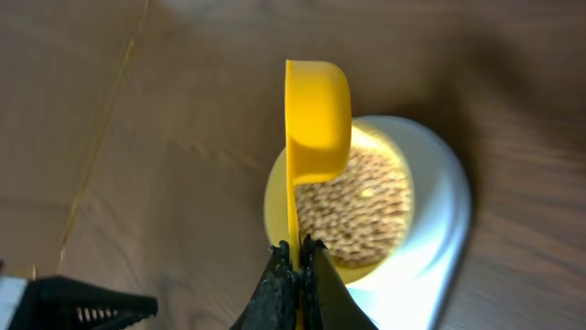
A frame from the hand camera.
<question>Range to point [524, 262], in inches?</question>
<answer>8 inches</answer>
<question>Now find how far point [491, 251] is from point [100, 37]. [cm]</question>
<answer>91 centimeters</answer>
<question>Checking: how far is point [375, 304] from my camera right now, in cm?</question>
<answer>23 centimeters</answer>
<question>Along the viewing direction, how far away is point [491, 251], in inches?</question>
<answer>8 inches</answer>
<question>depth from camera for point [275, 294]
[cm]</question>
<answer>6 centimeters</answer>
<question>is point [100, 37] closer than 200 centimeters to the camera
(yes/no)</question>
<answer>yes</answer>
